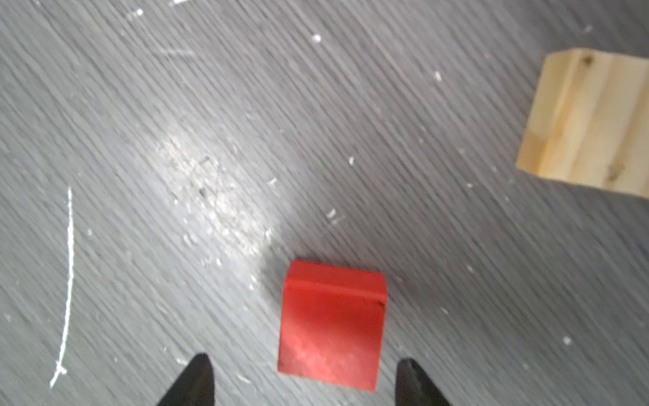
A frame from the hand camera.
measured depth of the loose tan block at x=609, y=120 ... 8.6 cm
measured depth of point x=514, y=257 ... 11.1 cm
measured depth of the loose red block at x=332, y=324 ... 10.9 cm
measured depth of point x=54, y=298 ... 13.8 cm
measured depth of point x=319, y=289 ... 10.7 cm
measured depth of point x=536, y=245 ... 10.9 cm
